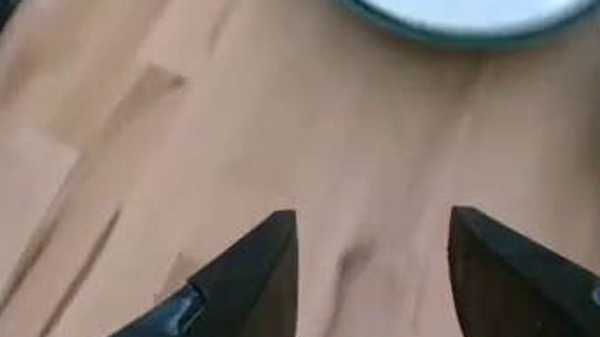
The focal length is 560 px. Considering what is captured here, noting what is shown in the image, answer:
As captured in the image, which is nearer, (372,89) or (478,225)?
(478,225)

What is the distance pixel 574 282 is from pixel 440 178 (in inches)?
11.04

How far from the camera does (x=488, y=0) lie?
343 millimetres

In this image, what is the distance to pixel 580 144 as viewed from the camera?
0.351 m

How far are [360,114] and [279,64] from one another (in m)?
0.065

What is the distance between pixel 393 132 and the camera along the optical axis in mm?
360

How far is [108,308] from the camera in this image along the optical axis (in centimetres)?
34.7

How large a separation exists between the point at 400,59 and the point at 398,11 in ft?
0.133

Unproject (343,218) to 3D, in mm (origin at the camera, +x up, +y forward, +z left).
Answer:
(-30, 347, -27)

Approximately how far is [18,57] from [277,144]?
0.190m

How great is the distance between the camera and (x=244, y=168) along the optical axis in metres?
0.361

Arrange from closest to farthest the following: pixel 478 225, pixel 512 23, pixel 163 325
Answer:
1. pixel 163 325
2. pixel 478 225
3. pixel 512 23

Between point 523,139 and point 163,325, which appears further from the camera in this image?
point 523,139

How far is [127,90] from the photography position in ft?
1.243

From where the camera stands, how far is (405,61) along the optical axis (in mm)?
373

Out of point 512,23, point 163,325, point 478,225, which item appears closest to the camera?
point 163,325

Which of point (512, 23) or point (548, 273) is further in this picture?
point (512, 23)

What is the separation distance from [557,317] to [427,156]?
293 millimetres

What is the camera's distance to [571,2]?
335 mm

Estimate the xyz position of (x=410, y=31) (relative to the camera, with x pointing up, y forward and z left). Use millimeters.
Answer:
(81, 332, -66)

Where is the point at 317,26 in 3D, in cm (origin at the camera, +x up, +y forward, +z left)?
(9.7, 38.4, -1.2)

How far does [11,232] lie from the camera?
14.27 inches
